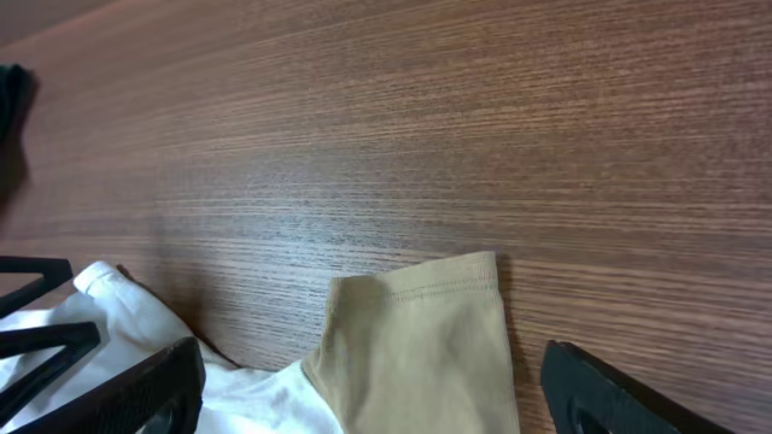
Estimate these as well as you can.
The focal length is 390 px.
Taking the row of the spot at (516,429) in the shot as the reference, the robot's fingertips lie above it.
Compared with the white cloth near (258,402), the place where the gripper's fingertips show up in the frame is higher.
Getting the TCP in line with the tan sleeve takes 1.0 cm to the right and 5.1 cm down.
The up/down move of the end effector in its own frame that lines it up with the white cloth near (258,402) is 7.9 cm down.
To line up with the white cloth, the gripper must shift left.
